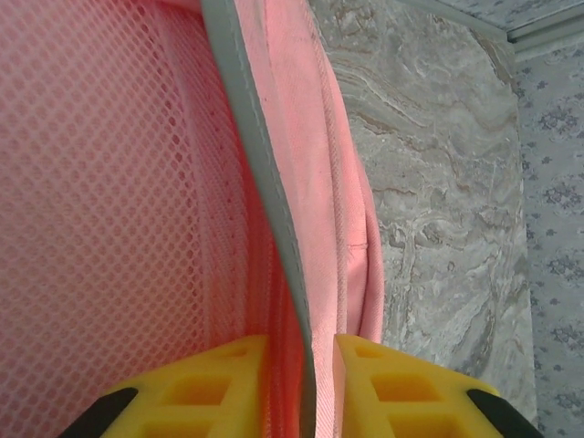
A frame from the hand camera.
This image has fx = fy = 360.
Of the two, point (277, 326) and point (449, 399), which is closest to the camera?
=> point (449, 399)
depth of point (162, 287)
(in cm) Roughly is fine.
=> 8 cm
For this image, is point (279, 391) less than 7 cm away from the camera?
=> no
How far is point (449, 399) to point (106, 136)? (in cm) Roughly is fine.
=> 8 cm
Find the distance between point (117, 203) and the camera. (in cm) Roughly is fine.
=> 8 cm
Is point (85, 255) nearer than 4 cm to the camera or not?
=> no
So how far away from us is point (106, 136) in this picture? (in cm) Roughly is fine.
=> 8 cm
